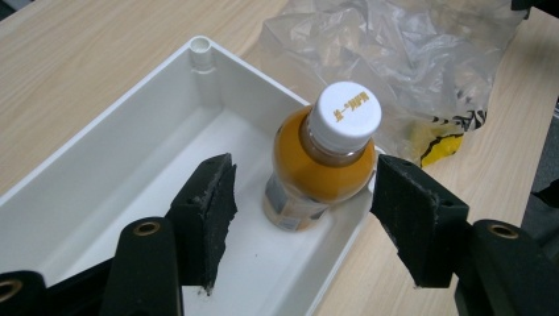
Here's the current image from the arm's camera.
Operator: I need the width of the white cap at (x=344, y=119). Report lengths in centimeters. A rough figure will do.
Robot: About 3 cm.
